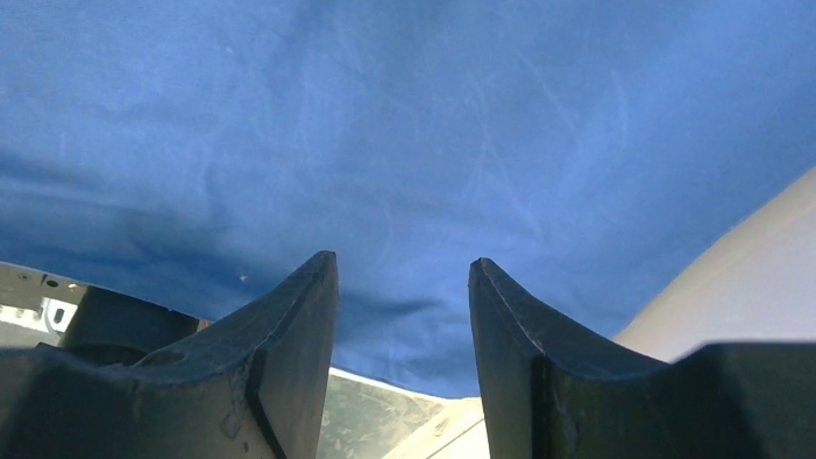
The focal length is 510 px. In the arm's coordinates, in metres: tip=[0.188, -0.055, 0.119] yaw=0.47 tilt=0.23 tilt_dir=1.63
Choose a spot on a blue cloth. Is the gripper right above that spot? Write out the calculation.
Blue cloth: pixel (234, 96)
Going straight down, the gripper lands at: (382, 100)
Error right in the image ≈ -0.067 m
Error up in the image ≈ 0.005 m
Image right, in the arm's axes = (cos(yaw), sin(yaw)) = (cos(0.47), sin(0.47)) = (0.892, 0.453)
Image up, in the arm's axes = (-sin(yaw), cos(yaw)) = (-0.453, 0.892)
Move = error right × image right + error up × image up = -0.067 × (0.892, 0.453) + 0.005 × (-0.453, 0.892) = (-0.062, -0.026) m
Target = tip + move = (0.188, -0.055) + (-0.062, -0.026) = (0.126, -0.081) m
Distance to move = √((-0.062)² + (-0.026)²) = 0.067 m
Lined up (within 0.02 m)? 0.067 ≥ 0.02, so no
